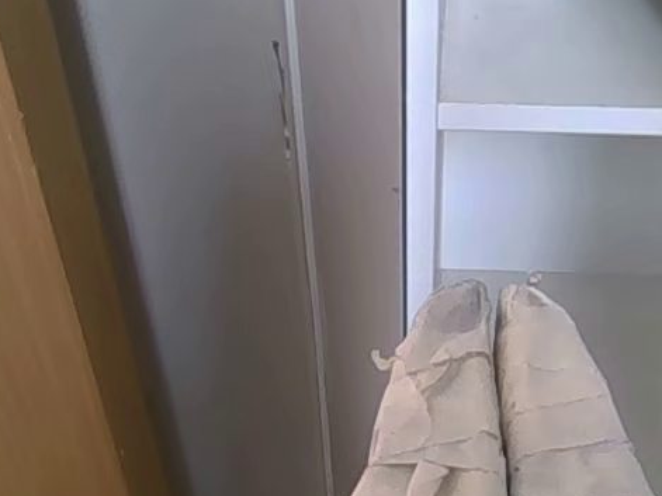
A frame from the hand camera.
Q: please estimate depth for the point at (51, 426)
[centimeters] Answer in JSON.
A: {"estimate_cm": 36.4}
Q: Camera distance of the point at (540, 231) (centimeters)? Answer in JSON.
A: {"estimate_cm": 107.0}
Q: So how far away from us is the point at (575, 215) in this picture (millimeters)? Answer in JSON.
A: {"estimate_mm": 1053}
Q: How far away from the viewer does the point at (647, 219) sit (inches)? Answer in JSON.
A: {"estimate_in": 41.0}
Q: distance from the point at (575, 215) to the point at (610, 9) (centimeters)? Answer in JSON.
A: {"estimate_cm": 43.1}
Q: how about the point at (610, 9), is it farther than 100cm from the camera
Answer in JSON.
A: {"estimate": false}
